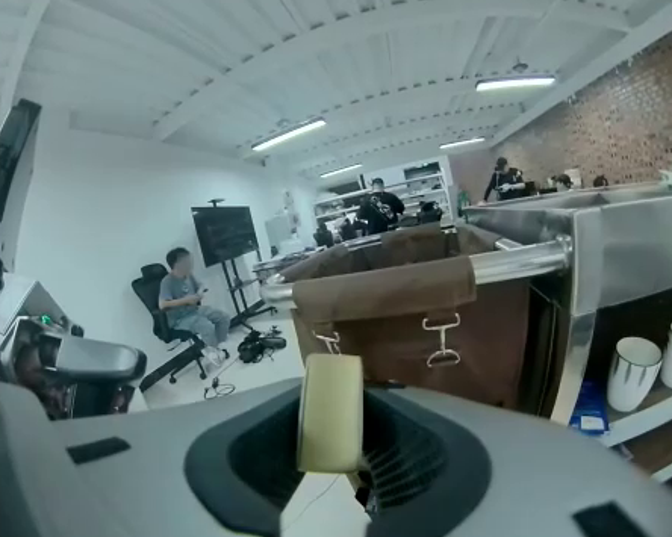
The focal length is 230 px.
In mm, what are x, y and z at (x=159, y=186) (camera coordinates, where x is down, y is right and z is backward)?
(-1054, -2311, -2455)

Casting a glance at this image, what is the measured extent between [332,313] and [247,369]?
7.896 feet

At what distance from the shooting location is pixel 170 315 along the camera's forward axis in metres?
2.070

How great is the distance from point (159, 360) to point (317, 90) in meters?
3.808

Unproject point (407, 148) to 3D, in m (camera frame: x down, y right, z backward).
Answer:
(-2.448, 1.465, -4.198)

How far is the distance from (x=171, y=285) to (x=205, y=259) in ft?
2.956

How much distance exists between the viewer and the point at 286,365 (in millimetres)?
2157

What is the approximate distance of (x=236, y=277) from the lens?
3.431 m

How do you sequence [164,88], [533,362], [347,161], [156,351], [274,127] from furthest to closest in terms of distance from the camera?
1. [347,161]
2. [274,127]
3. [156,351]
4. [164,88]
5. [533,362]

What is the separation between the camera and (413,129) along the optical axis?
12.235ft

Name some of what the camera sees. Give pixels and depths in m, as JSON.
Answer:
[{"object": "bag", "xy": [400, 300], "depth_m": 0.177}]

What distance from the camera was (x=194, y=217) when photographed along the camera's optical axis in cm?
282.4

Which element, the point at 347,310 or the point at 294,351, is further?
the point at 294,351

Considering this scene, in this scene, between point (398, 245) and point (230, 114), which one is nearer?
point (398, 245)

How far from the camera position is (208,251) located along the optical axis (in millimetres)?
2967

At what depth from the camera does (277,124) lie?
317.4 cm

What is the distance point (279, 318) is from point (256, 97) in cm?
303.3

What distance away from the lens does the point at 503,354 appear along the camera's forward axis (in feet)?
0.613
